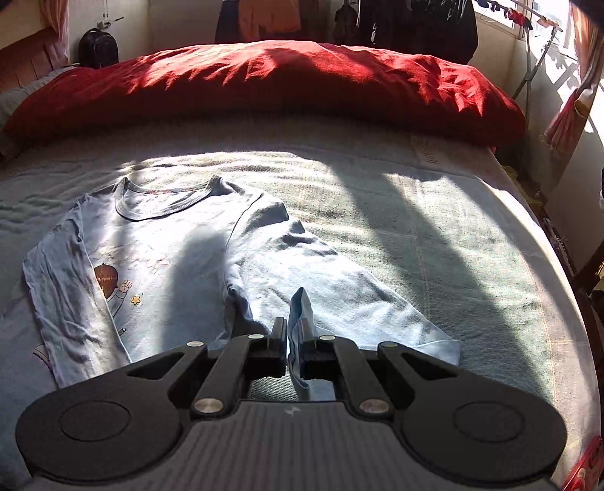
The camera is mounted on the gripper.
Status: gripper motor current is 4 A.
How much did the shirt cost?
The photo can't tell me what the shirt cost.
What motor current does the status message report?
The status message reports a gripper motor current of 4 A.
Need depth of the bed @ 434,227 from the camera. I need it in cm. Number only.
36.3
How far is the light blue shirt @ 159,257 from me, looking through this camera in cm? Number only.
31.2
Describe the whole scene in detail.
A light blue long-sleeved shirt with a small cartoon print lies on a bed, and a black two-fingered gripper is at part of it in the foreground. A bulky red cover is bunched across the far side of the bed, with clothes and a black bag hanging beyond it. Bright sunlight comes from the right and casts strong shadows over the bedding.
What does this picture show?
It shows a black gripper at a light blue shirt spread on a sunlit bed, with a rolled-up red cover behind it.
